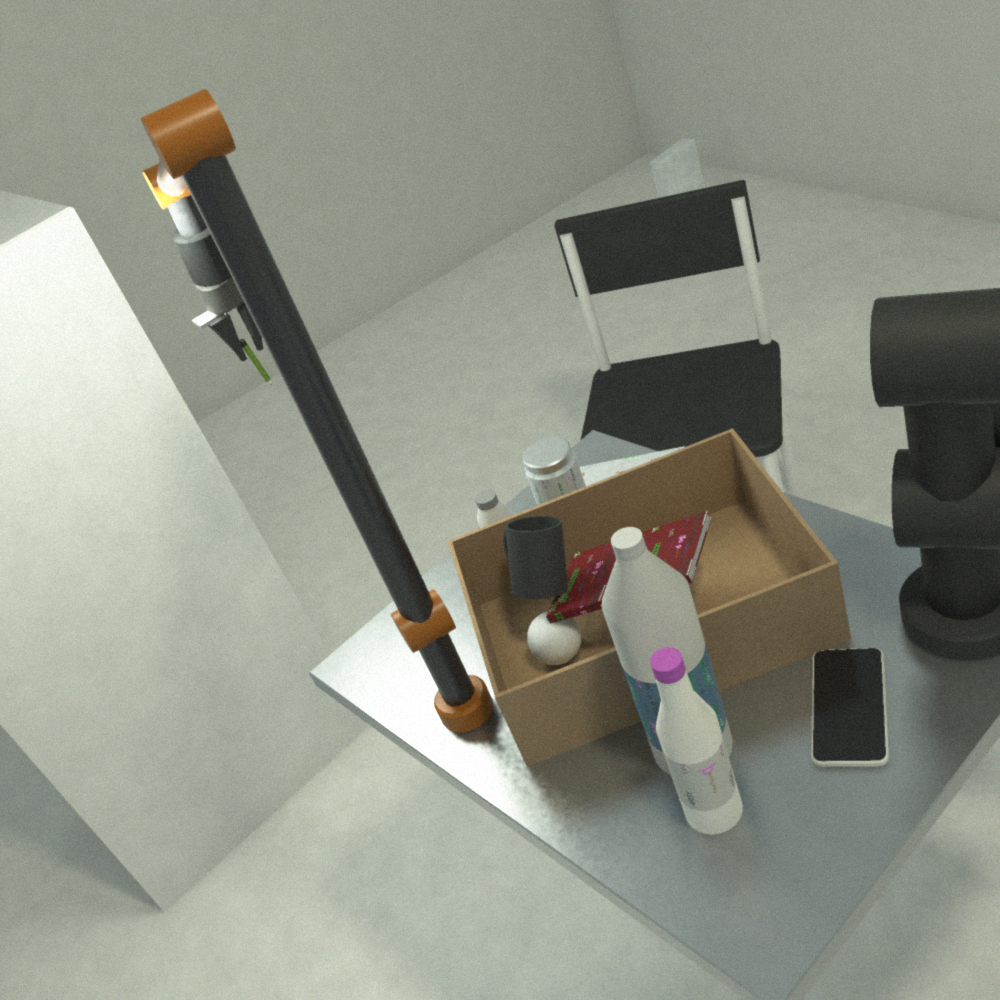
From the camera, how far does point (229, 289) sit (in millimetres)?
1527

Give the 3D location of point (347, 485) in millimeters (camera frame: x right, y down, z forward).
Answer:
(-154, -15, 1122)

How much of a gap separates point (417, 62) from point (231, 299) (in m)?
2.902

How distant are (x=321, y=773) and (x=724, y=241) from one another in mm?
1506

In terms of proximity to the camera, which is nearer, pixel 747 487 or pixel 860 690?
pixel 860 690

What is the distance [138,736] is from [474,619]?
1.199m

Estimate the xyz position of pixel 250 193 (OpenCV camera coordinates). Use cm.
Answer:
(-88.6, -108.9, 395.0)

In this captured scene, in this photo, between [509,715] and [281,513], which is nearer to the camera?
[509,715]

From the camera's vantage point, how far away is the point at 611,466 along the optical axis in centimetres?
161.0

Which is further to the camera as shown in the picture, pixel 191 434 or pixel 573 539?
pixel 191 434

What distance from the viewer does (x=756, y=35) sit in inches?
154.18

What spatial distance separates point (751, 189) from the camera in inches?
167.20

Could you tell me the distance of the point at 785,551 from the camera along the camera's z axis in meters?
1.402

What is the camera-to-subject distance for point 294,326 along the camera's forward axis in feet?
3.323

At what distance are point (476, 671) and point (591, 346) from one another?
2.419m

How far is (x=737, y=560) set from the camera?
56.20 inches

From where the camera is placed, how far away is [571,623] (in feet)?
4.446
